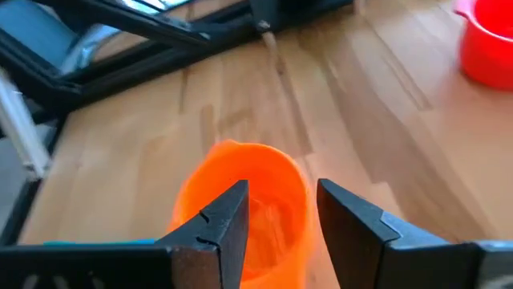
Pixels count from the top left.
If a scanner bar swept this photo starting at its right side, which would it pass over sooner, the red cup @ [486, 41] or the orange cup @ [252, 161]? the red cup
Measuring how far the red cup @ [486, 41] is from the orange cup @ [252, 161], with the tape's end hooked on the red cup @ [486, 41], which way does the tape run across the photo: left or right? left
